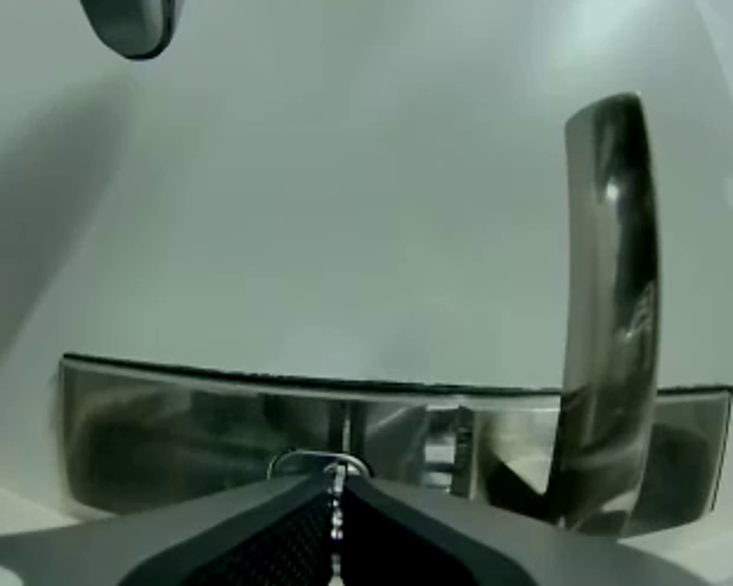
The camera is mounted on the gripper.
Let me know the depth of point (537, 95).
The depth is 6 inches.
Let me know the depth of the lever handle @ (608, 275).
The depth is 3 inches.
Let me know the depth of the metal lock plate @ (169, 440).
The depth is 5 inches.
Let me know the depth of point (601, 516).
The depth is 3 inches.
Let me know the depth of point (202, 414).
The depth is 5 inches.
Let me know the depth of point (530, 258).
The depth is 6 inches.
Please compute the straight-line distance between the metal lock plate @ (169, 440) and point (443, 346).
~5 inches
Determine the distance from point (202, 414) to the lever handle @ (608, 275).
6 inches or so.
